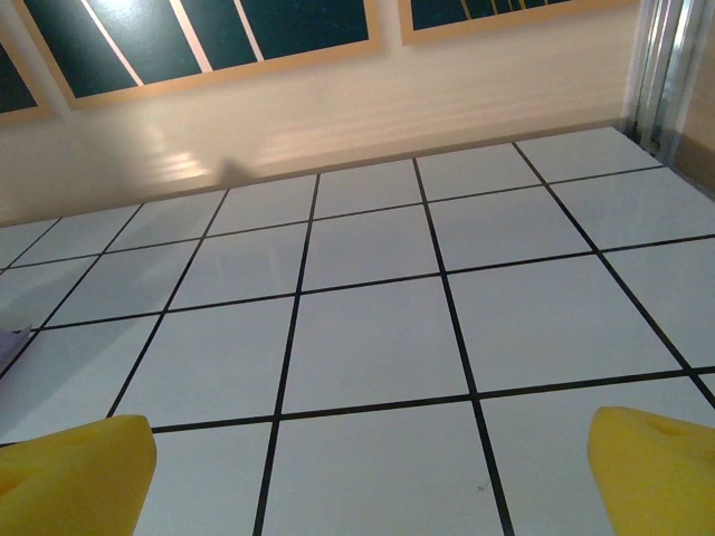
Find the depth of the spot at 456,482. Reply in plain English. The depth is 18.4 cm.
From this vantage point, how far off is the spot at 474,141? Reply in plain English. Looks like 47.5 cm.
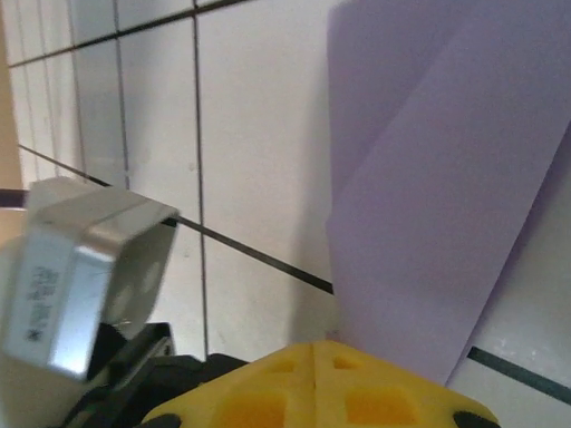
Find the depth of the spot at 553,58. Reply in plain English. The depth is 8.6 cm.
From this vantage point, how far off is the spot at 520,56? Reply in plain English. Looks like 9.1 cm.
